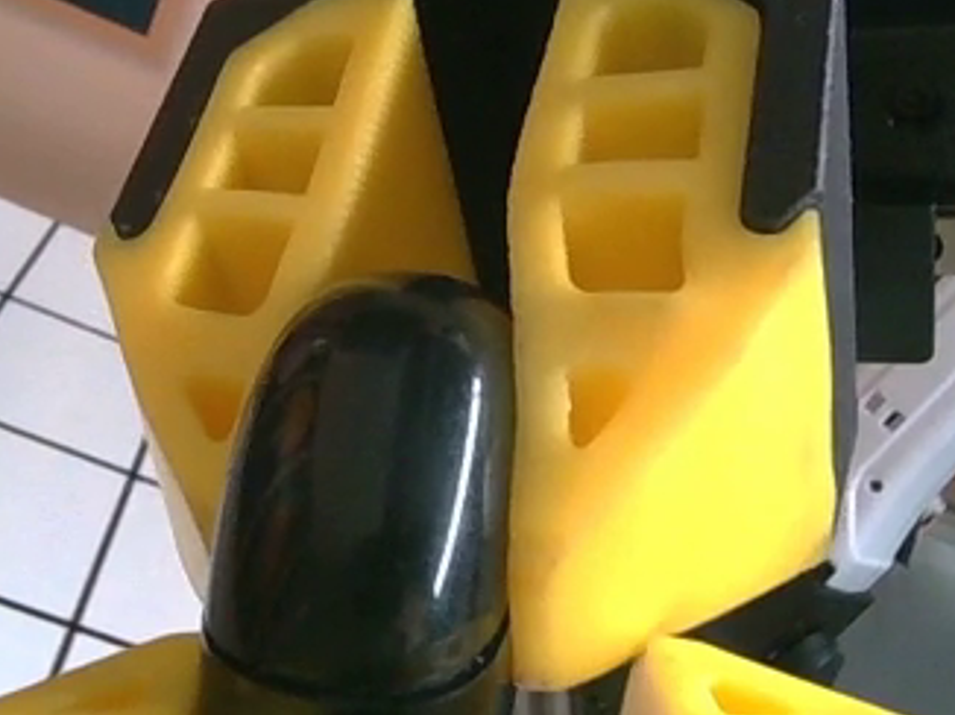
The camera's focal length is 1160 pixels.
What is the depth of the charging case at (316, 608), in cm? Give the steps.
Real size: about 1.9 cm
Edges: (206, 608), (508, 608)
Size in pixels = 508 - 206 = 302 px
Depth = focal length * real size / size in pixels = 1160 * 1.9 / 302 = 7.3 cm
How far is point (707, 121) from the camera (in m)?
0.097
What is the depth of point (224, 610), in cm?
7.2
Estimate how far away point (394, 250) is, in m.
0.117
